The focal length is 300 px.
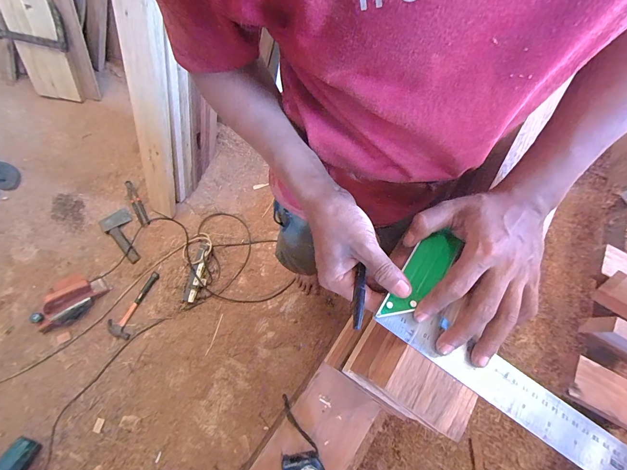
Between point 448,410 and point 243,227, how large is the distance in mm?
1183

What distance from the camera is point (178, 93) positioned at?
3.308ft

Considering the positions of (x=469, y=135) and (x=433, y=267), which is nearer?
(x=469, y=135)

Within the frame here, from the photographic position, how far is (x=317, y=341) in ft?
4.040

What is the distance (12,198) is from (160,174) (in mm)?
822

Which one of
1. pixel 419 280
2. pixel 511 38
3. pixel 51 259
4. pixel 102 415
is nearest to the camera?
pixel 511 38

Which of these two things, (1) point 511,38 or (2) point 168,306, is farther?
(2) point 168,306

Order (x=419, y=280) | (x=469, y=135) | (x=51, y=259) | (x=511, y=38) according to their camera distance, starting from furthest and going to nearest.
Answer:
(x=51, y=259) → (x=419, y=280) → (x=469, y=135) → (x=511, y=38)

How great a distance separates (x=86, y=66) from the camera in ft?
4.914

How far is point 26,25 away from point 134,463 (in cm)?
193.4

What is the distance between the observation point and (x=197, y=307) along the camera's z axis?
4.043ft

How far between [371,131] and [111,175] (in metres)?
1.552

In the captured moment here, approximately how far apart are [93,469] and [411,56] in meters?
1.520

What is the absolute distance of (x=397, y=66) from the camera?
0.196m

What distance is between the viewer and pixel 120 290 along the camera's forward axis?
4.083 feet

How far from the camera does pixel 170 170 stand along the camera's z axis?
1.203m

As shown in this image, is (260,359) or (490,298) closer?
(490,298)

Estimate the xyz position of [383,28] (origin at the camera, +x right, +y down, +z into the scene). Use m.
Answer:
(0.041, -0.121, 0.171)

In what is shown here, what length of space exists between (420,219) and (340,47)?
171 mm

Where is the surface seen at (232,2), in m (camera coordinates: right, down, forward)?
(-0.050, -0.144, 0.180)

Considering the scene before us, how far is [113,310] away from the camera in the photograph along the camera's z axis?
3.996 feet

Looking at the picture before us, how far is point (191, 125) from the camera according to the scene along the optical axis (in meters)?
1.145

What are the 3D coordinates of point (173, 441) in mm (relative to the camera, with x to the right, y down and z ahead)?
(-512, 757, 1097)
